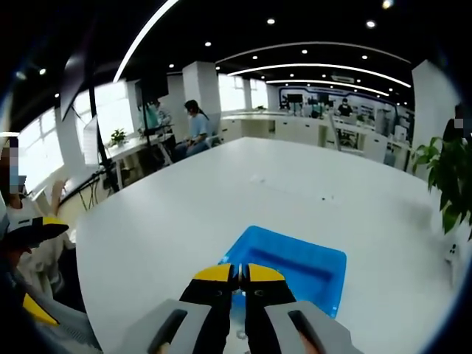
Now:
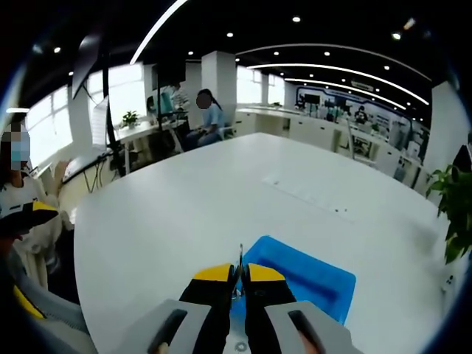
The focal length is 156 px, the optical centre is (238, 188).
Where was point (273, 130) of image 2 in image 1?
[260, 133]
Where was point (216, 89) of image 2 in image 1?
[200, 99]
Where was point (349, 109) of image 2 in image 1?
[333, 104]
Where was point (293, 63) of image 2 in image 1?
[273, 65]
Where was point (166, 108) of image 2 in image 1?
[152, 122]
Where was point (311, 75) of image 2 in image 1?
[292, 75]
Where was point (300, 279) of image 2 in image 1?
[290, 264]
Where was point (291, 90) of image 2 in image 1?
[274, 92]
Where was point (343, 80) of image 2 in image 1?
[323, 76]
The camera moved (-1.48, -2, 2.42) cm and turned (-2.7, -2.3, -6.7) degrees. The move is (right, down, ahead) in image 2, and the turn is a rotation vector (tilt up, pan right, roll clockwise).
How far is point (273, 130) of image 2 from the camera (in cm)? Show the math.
Match in image 1: (260, 133)
Lens distortion: small
Without the rotation = (260, 133) rotated by (2.7, 2.3, 6.7) degrees = (274, 128)
Disparity in y = 128 - 130 = -2 px, too small to triangulate
Estimated depth ≈ 342.9 cm
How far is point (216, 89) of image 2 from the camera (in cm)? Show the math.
Match in image 1: (200, 99)
Lens distortion: too large to triangulate
Estimated depth ≈ 329.6 cm
